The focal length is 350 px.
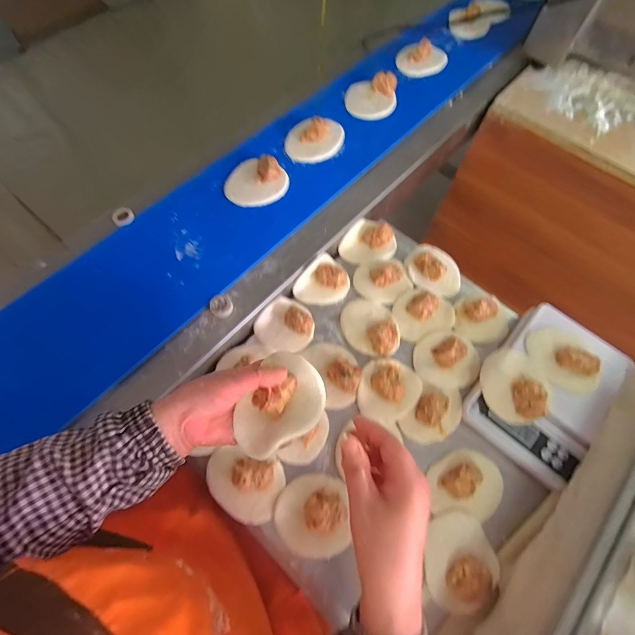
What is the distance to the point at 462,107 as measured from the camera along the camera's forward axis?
2.340ft

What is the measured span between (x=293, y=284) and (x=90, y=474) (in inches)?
13.69

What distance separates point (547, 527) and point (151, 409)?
463mm

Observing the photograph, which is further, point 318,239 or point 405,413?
point 318,239

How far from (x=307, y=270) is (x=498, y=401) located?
0.33 metres

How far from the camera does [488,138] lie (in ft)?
2.58

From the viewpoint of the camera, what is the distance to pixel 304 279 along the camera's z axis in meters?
0.54

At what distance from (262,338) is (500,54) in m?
0.86

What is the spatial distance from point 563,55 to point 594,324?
0.59 metres

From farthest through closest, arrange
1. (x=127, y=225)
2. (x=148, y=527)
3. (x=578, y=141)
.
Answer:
(x=578, y=141) > (x=127, y=225) > (x=148, y=527)

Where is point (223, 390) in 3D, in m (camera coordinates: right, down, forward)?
(-0.086, 0.067, 0.317)

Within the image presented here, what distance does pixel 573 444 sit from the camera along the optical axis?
17.53 inches

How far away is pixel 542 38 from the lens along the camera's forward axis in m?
0.71

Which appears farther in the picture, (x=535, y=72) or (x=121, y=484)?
(x=535, y=72)

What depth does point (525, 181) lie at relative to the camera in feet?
2.67

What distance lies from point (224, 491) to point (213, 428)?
0.513 ft

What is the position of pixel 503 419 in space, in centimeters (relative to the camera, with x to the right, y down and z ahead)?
(24.7, 13.5, 46.1)

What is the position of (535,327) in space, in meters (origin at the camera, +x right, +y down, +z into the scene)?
(0.318, 0.015, 0.507)

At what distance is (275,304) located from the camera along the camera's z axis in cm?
51.8

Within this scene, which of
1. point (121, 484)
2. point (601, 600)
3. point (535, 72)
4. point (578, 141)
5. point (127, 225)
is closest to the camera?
point (121, 484)

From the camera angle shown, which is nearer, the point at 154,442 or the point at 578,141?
the point at 154,442

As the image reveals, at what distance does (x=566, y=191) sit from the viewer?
77.0cm

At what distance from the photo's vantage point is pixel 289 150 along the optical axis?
0.62 m
